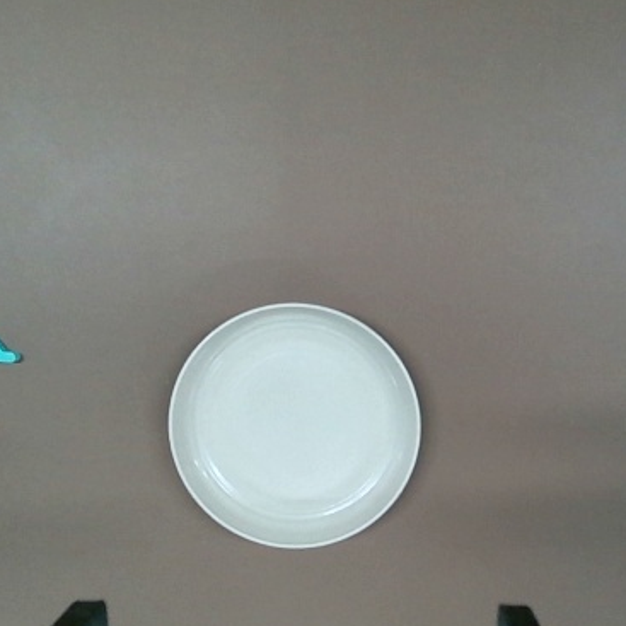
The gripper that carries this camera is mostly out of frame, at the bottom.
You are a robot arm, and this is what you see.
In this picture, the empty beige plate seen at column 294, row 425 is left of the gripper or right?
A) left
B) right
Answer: A) left
